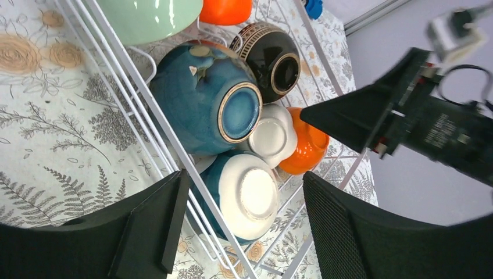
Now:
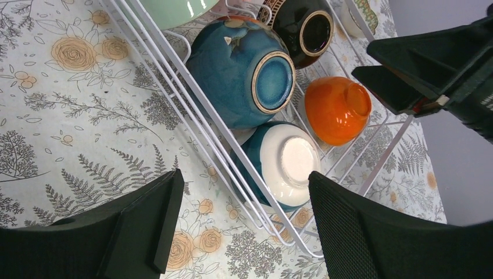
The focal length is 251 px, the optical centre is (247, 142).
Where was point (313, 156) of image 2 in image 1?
[272, 188]
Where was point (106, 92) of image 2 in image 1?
[47, 101]
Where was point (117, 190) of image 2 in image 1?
[44, 218]
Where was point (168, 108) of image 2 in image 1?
[121, 126]
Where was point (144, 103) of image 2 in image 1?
[93, 118]
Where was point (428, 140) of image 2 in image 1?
[374, 177]
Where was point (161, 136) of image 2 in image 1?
[109, 157]
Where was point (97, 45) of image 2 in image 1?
[45, 48]
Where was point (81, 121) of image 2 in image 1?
[9, 133]
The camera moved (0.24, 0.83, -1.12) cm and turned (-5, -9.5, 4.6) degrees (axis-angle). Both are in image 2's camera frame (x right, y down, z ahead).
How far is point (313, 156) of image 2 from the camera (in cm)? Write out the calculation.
Same point in image 1: (272, 188)
Lens distortion: small
With the camera's turn undone = (272, 188) rotated by (5, 9.5, -4.6) degrees = (317, 163)
Parallax in y = 163 - 156 = 7 px, too small to triangulate
Estimated depth ≈ 28.6 cm
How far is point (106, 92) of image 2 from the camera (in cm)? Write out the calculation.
Same point in image 1: (47, 101)
Lens distortion: small
With the camera's turn undone = (47, 101) rotated by (5, 9.5, -4.6) degrees = (102, 97)
Parallax in y = 97 - 92 = 5 px, too small to triangulate
Estimated depth ≈ 27.2 cm
